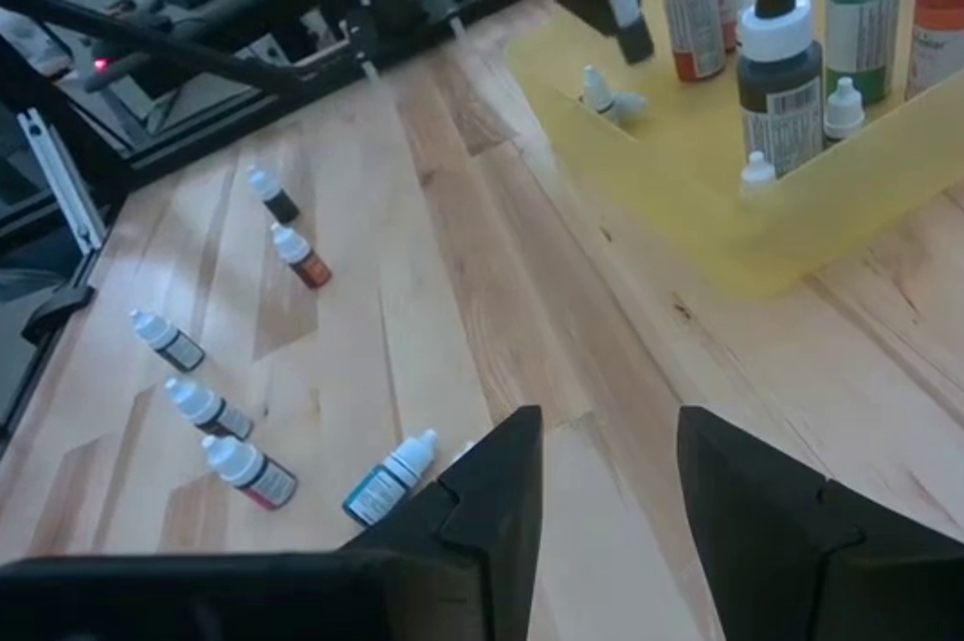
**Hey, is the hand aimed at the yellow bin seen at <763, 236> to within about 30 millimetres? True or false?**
false

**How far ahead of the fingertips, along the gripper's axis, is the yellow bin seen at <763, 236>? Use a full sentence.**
The forward offset of the yellow bin seen at <763, 236> from the gripper's fingertips along the gripper's pointing direction is 133 millimetres.

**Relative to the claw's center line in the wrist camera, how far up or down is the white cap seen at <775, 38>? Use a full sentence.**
From the hand camera's perspective, the white cap seen at <775, 38> is offset from the gripper centerline by 83 millimetres up.

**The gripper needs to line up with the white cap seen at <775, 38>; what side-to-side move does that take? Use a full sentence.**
Laterally, the white cap seen at <775, 38> lies away from the gripper tips by 79 millimetres right.

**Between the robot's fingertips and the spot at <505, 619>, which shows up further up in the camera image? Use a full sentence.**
The robot's fingertips are further up in the camera image.

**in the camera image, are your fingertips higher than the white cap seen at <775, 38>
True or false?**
False.

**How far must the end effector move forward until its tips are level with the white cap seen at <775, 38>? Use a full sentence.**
Projected onto the approach axis, the distance from the fingertips to the white cap seen at <775, 38> comes to 169 millimetres.

